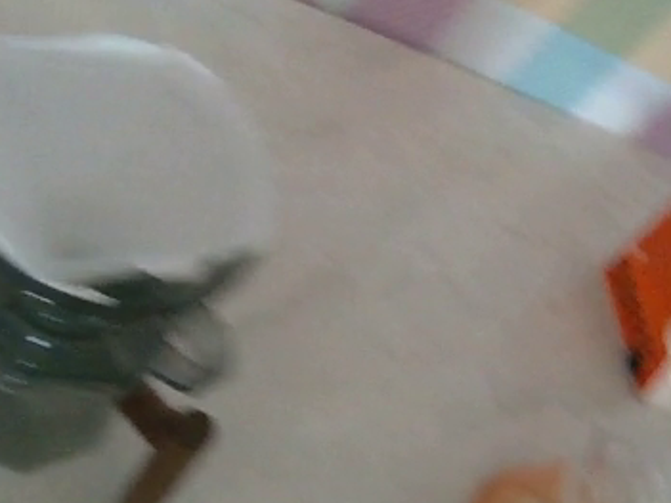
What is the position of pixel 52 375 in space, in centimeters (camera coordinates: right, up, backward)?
(-9.9, -4.4, -26.4)

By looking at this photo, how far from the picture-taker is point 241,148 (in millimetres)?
261

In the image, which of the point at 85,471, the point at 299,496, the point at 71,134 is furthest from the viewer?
the point at 299,496

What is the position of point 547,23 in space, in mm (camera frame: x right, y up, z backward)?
(192, 206, -675)

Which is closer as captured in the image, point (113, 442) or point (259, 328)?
point (113, 442)

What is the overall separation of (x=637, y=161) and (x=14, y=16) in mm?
613

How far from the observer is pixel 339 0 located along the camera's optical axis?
2.128ft

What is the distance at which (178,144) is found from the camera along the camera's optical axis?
24.8 centimetres

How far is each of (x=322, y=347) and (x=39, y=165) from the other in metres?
0.272

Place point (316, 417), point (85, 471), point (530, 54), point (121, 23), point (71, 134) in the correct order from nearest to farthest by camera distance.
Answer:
point (71, 134), point (85, 471), point (316, 417), point (121, 23), point (530, 54)

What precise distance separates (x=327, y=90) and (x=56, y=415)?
0.336 m

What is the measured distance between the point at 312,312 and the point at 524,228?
241 millimetres

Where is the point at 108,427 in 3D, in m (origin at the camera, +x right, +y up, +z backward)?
(-0.113, -0.088, -0.375)

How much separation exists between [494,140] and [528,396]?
25.2 cm

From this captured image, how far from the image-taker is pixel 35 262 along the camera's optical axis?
0.669 feet

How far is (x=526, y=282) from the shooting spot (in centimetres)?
59.5

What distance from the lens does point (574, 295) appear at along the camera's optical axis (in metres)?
0.618

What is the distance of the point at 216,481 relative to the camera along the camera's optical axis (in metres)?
0.388

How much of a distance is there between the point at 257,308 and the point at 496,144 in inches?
12.67

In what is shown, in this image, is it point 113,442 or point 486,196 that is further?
point 486,196

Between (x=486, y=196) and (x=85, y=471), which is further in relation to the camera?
(x=486, y=196)

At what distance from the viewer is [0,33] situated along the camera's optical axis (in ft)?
1.549

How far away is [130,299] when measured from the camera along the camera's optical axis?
0.716 feet
